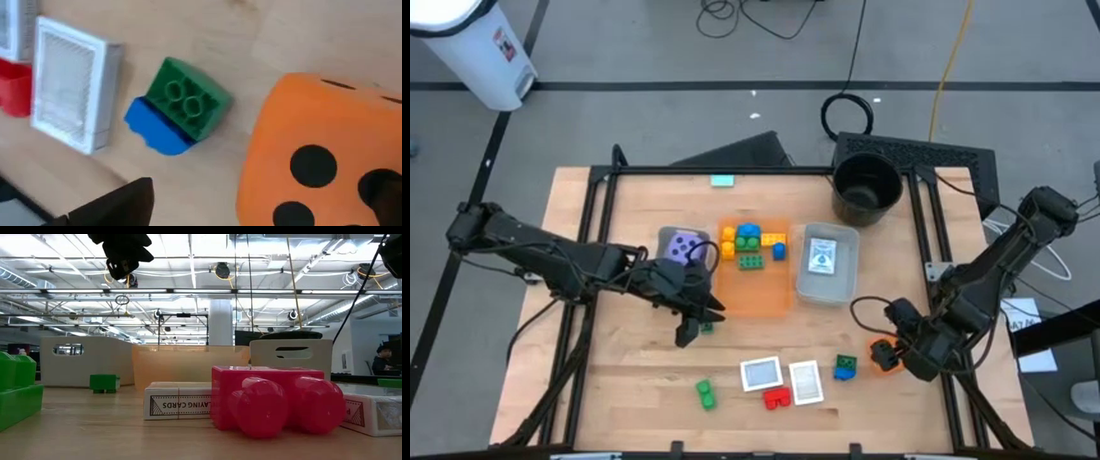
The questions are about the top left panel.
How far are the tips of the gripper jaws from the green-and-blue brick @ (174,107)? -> around 10.3 centimeters
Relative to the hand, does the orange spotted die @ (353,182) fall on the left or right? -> right
